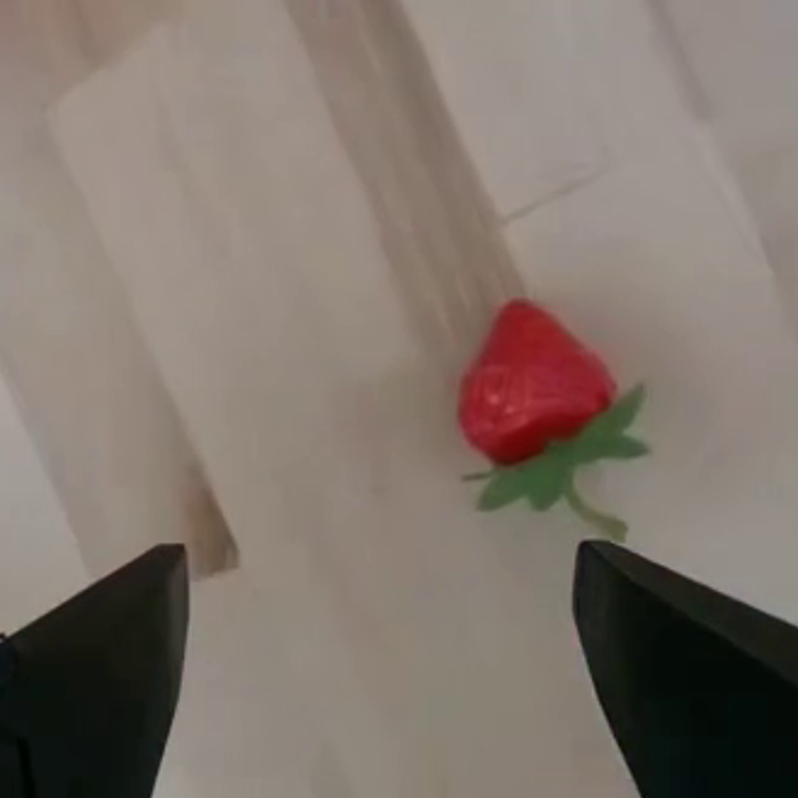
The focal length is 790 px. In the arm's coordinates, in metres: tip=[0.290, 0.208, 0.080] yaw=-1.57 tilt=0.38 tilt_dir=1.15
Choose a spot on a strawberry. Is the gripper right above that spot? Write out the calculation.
Strawberry: pixel (546, 415)
Going straight down, the gripper lands at: (469, 449)
Offset right in the image: about 0.018 m
Offset up in the image: about 0.013 m
Image right, in the arm's axes = (cos(yaw), sin(yaw)) = (cos(-1.57), sin(-1.57)) = (0.001, -1.000)
Image up, in the arm's axes = (-sin(yaw), cos(yaw)) = (1.000, 0.001)
Move = offset right * image right + offset up * image up = 0.018 * (0.001, -1.000) + 0.013 * (1.000, 0.001) = (0.013, -0.018) m
New position = tip + move = (0.290, 0.208) + (0.013, -0.018) = (0.303, 0.190) m
Distance to move = sqrt(0.013^2 + (-0.018)^2) = 0.022 m
Lined up (within 0.02 m)? 0.022 >= 0.02, so no
